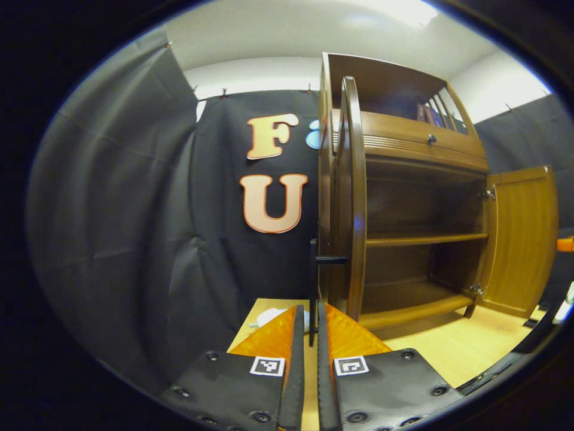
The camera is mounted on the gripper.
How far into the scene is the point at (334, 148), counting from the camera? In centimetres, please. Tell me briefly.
Estimated at 41.2 cm.
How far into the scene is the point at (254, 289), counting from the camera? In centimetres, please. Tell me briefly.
Estimated at 98.1 cm.
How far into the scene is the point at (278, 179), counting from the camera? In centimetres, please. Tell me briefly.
Estimated at 90.4 cm.
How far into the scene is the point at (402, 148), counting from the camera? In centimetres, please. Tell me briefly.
Estimated at 39.7 cm.
